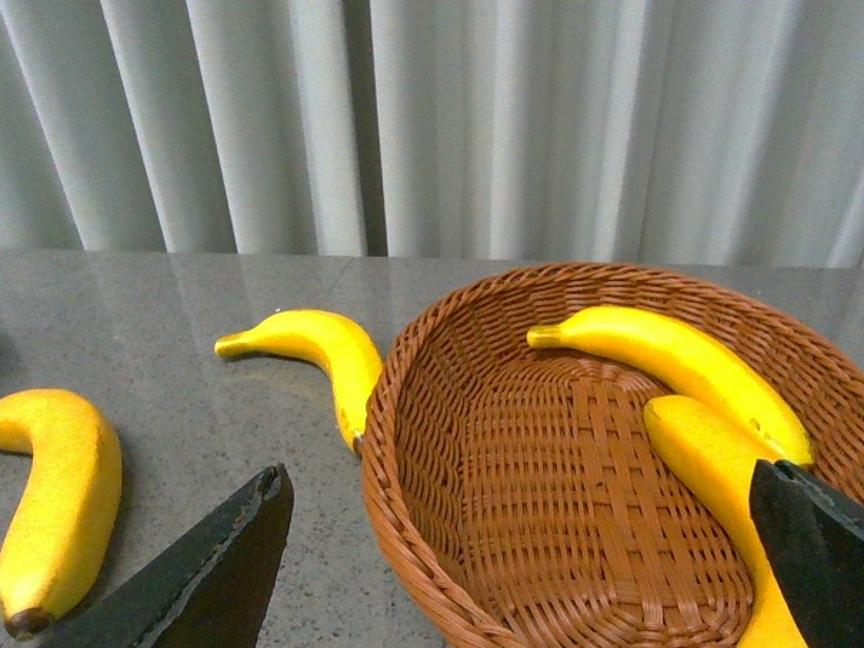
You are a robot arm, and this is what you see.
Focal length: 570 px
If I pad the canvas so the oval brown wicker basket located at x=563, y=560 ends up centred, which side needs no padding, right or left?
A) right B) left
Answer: B
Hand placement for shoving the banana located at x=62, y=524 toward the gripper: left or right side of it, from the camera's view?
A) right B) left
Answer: B
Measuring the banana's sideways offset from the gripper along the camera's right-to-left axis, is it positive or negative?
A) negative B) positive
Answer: B
